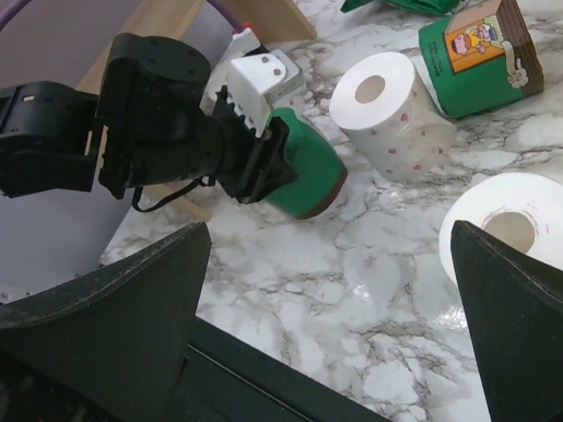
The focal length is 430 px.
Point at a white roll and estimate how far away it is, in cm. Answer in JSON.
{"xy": [382, 106], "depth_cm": 45.4}
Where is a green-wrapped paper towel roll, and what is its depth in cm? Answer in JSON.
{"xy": [304, 199], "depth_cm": 54.6}
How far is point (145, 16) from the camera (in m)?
0.686
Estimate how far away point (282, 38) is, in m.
0.849
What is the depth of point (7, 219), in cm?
71.3
